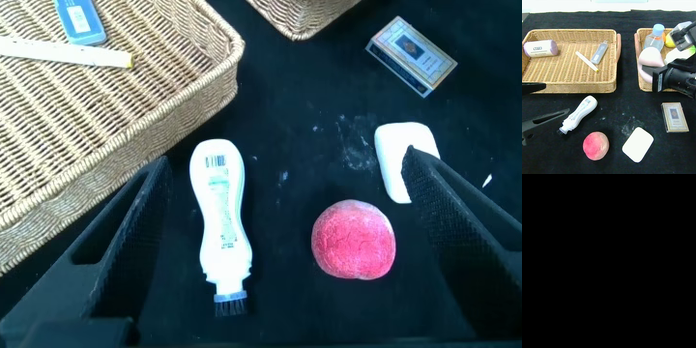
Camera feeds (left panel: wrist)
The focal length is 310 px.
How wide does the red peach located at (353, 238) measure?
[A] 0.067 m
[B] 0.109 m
[A]
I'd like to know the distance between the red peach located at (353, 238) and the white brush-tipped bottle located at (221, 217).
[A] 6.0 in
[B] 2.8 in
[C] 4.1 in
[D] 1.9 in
[C]
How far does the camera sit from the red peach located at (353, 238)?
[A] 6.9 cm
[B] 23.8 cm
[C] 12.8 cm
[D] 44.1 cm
[B]
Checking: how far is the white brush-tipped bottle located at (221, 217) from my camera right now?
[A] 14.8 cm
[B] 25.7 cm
[B]
